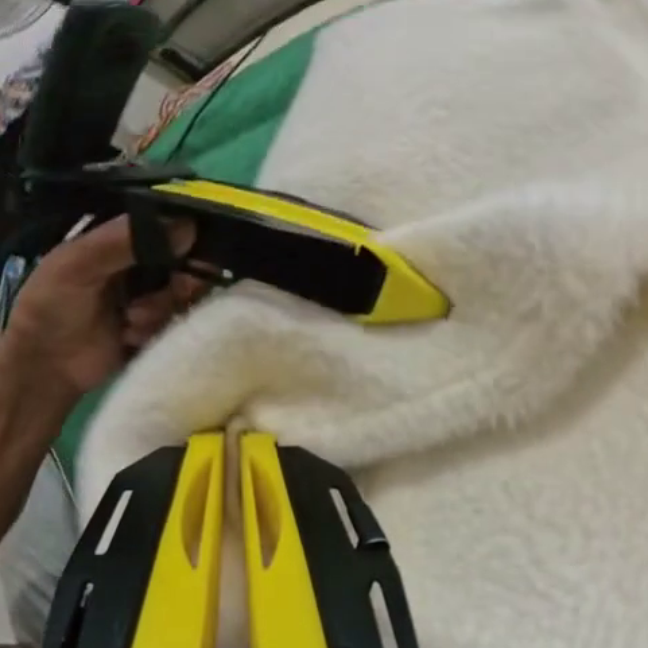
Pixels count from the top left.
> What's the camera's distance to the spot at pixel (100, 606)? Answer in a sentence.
Its depth is about 5 cm.
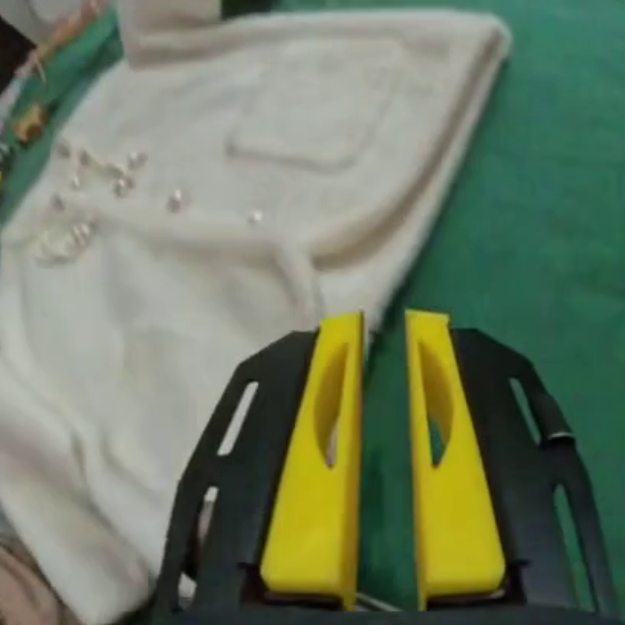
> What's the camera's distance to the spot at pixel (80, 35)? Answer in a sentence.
Its depth is about 87 cm.
